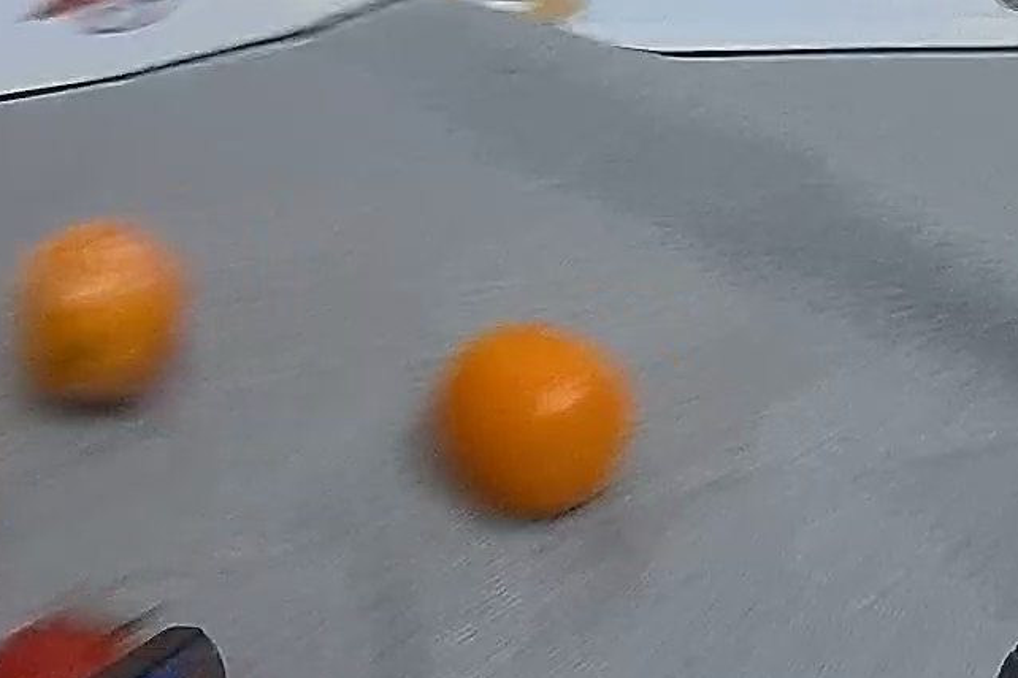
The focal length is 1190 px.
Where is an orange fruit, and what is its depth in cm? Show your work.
Location: (533, 420)
Edges: (438, 380), (620, 462)
Span in the image = √((620 - 438)² + (462 - 380)²) = 200 px
Actual span ≈ 3.8 cm
Distance from the camera = focal length × actual span / span in the image = 1190 × 3.8 / 200 = 22.6 cm
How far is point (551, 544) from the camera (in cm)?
20.9
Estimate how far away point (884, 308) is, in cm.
26.8
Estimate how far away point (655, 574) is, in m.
0.204
